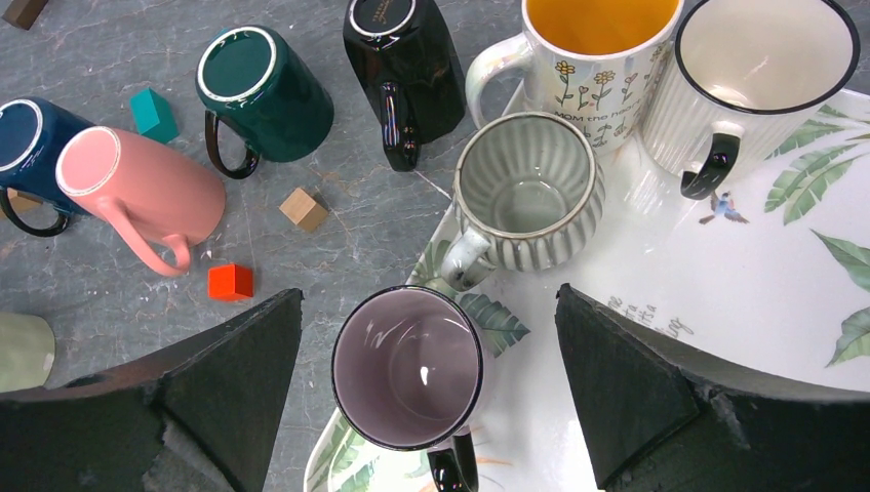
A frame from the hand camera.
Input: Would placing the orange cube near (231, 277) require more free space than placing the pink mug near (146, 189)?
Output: no
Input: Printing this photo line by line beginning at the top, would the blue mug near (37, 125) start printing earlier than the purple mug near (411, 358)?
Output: yes
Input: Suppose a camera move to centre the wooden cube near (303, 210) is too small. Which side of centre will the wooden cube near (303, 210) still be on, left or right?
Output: left
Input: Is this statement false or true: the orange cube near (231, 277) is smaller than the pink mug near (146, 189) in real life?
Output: true
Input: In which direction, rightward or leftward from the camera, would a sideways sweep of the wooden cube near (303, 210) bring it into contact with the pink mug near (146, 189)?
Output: leftward
